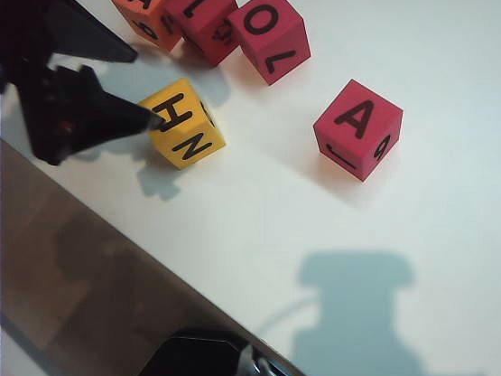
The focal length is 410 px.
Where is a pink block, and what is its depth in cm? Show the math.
Location: (357, 129)
Edges: (333, 160), (382, 99)
Size in the image = sqrt((382 - 333)^2 + (160 - 99)^2) = 78 px
True size: about 6.5 cm
Depth = focal length * true size / size in the image = 410 * 6.5 / 78 = 34.2 cm
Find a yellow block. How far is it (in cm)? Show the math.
Location: (187, 137)
Edges: (160, 91), (199, 159)
Size in the image = sqrt((199 - 160)^2 + (159 - 91)^2) = 78 px
True size: about 6.7 cm
Depth = focal length * true size / size in the image = 410 * 6.7 / 78 = 35.2 cm
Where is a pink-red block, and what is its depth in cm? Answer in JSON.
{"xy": [201, 16], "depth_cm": 37.3}
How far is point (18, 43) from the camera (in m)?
0.225
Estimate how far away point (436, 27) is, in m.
0.386
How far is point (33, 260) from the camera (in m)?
1.273
